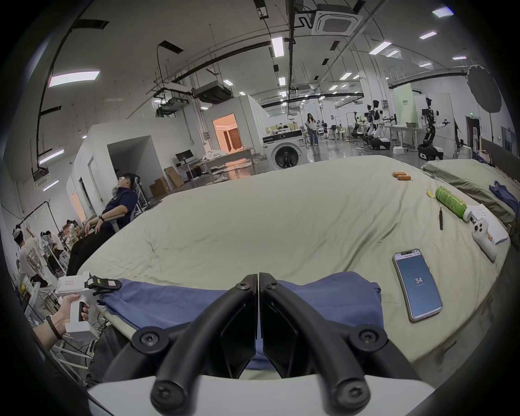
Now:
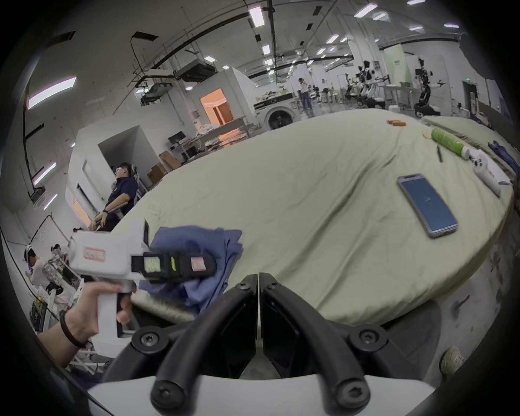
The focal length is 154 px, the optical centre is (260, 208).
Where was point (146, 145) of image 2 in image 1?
[154, 157]
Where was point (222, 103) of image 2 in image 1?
[233, 128]
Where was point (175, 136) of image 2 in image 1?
[183, 153]
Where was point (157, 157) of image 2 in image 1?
[162, 171]
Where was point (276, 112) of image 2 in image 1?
[284, 148]
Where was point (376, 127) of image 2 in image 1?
[382, 182]
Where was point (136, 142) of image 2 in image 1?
[144, 152]
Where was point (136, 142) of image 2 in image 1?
[145, 152]
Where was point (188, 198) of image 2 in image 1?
[184, 236]
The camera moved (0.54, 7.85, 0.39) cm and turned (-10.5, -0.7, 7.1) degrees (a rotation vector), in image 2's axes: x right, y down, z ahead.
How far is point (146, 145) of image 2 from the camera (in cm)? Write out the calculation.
Match in image 1: (154, 157)
Lens distortion: too large to triangulate
Depth ≈ 441.4 cm
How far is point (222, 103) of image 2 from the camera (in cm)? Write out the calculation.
Match in image 1: (233, 128)
Lens distortion: too large to triangulate
Depth ≈ 602.3 cm
